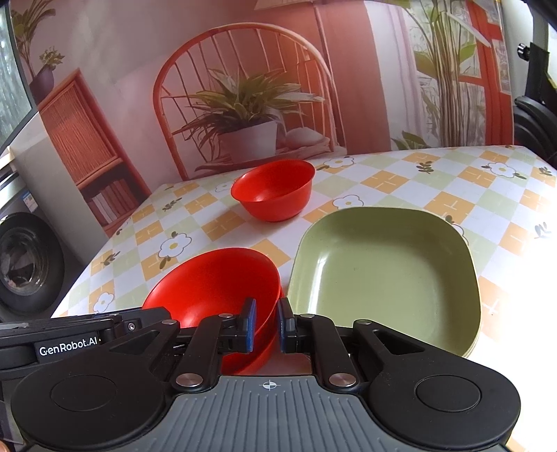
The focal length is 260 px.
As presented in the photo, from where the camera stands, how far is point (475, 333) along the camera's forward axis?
4.87 inches

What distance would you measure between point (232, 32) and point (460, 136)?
1.946 ft

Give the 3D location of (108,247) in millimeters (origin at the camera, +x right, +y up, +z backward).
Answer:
(-324, -11, -463)

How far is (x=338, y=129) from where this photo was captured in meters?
0.556

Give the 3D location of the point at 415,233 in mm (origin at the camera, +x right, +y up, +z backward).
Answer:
(135, 8, -208)

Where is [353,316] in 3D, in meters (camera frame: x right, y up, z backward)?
(0.070, -0.059, -0.195)

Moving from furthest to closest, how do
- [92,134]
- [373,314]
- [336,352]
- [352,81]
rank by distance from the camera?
[92,134], [352,81], [373,314], [336,352]

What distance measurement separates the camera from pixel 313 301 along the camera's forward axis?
0.682 ft

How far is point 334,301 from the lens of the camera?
208 millimetres

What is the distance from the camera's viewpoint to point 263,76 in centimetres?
47.9

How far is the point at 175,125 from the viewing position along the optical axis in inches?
21.94

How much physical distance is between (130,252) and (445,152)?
60.7cm

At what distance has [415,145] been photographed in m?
0.532

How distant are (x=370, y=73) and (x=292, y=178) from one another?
13.39 inches

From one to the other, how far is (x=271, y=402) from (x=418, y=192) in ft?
1.159

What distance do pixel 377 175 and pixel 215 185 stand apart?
314mm

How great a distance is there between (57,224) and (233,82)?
1.261 m

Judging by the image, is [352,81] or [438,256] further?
[352,81]

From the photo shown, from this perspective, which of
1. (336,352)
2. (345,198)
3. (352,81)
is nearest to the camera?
(336,352)

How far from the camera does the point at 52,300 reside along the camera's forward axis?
0.941 m

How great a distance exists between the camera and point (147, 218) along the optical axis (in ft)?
1.654

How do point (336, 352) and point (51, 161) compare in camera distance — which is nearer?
point (336, 352)

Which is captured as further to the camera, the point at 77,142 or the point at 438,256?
the point at 77,142
